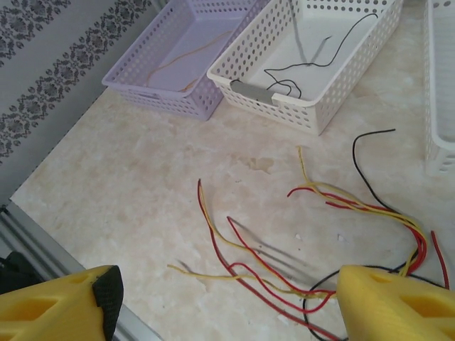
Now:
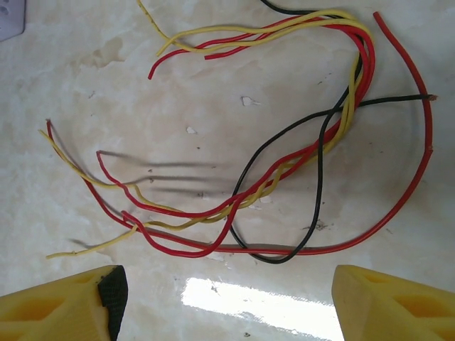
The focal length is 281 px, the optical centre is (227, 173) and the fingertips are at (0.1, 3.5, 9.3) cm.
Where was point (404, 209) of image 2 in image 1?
out of view
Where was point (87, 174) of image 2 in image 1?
[213, 226]
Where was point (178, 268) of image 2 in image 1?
[254, 316]
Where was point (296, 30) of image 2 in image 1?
[385, 216]
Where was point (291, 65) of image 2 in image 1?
[374, 232]
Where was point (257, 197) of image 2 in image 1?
[327, 296]
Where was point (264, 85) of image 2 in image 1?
[355, 235]
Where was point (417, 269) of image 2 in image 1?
out of view
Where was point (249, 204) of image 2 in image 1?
[322, 298]
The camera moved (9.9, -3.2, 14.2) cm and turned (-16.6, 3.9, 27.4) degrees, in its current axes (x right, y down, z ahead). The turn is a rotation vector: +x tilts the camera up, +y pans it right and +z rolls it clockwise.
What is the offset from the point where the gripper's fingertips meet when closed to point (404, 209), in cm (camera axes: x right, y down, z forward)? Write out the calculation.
In image 1: out of view, so can't triangulate
Estimated depth ≈ 16.0 cm
Right of the camera = (x − centre x) × depth ÷ focal length = (404 − 227) × 16.0 ÷ 281 = 10.1 cm
Down from the camera = (y − centre y) × depth ÷ focal length = (209 − 173) × 16.0 ÷ 281 = 2.0 cm
From the fingertips = (right, down, depth) − fingertips = (10.1, 2.0, 16.0) − (0.1, 3.5, 9.3) = (10.0, -1.5, 6.7) cm
Between the fingers? no
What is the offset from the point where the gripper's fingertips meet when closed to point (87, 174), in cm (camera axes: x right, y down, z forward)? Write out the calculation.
In image 1: (213, 226)
Lens distortion: small
Corrected for the turn = (213, 226) rotated by (16.6, -3.9, -27.4) degrees = (201, 152)
Disparity in x = 201 − 87 = 114 px
Pixels from centre = 201 − 227 = -26 px
Depth = (focal length × move right − pixels from centre × move ahead) ÷ disparity = (281 × 9.9 − (-26) × 14.2) ÷ 114 = (2781.9 − (-369.2)) ÷ 114 = 3151.1 ÷ 114 = 27.6 cm
Right of the camera = (x − centre x) × depth ÷ focal length = (87 − 227) × 27.6 ÷ 281 = -13.8 cm
Down from the camera = (y − centre y) × depth ÷ focal length = (174 − 173) × 27.6 ÷ 281 = 0.1 cm
From the fingertips = (right, down, depth) − fingertips = (-13.8, 0.1, 27.6) − (0.1, 3.5, 9.3) = (-13.9, -3.4, 18.3) cm
Between the fingers? no
